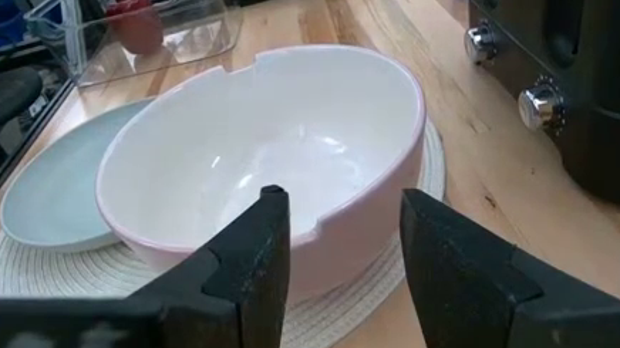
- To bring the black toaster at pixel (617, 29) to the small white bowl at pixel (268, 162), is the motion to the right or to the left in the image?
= left
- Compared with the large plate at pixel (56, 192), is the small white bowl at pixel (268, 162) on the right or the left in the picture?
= right
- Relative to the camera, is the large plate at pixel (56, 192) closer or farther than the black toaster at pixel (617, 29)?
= farther
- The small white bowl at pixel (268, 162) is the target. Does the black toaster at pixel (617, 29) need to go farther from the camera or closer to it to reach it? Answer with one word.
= farther
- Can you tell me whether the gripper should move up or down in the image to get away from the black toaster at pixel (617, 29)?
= down
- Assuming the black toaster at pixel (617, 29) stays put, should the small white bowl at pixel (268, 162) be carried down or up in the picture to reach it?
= up
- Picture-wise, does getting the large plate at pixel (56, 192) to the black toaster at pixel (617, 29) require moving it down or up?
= up
